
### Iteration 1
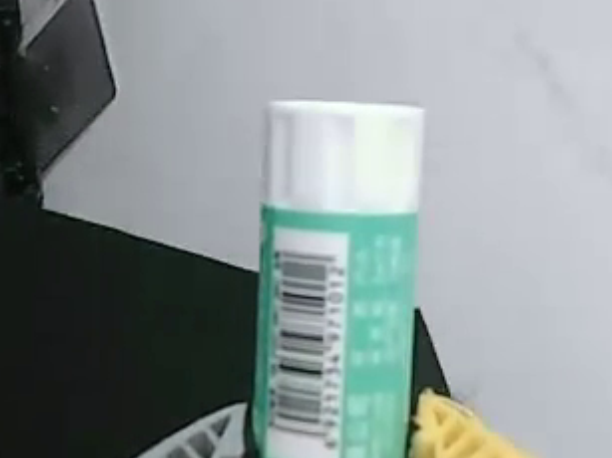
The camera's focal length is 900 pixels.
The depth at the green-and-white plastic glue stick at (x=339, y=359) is 144 millimeters.
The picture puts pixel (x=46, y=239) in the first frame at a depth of 585 millimeters.

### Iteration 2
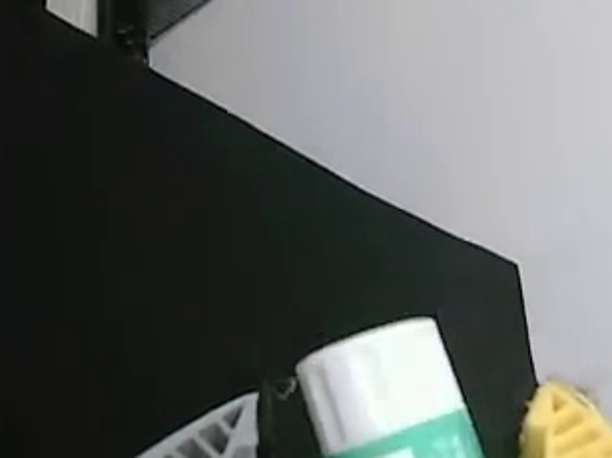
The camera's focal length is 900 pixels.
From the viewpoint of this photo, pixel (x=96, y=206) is 471 millimeters away.
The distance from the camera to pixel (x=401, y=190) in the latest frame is 803 millimeters.
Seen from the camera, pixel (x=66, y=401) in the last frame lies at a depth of 420 millimeters.
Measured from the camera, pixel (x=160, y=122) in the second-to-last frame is 1078 millimeters away.
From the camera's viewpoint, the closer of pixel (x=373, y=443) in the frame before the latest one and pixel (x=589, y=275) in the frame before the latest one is pixel (x=373, y=443) in the frame before the latest one.
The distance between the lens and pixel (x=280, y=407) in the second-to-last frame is 147 millimeters.
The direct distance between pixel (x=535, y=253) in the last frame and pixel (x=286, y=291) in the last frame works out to 247 millimeters.
